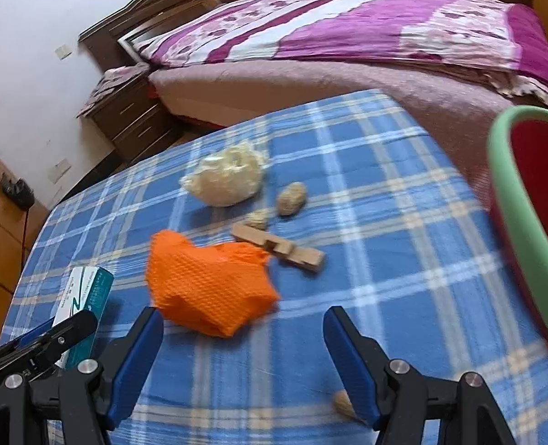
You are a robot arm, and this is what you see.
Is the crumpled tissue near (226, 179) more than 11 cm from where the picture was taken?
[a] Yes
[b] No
a
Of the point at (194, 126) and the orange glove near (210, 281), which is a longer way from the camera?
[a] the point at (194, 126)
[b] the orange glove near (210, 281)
a
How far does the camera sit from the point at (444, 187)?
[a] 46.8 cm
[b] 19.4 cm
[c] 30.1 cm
b
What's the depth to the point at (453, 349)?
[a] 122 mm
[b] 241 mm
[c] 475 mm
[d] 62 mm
a
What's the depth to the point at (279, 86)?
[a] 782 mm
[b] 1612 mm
a
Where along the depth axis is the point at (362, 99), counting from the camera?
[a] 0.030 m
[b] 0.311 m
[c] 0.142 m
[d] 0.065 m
b
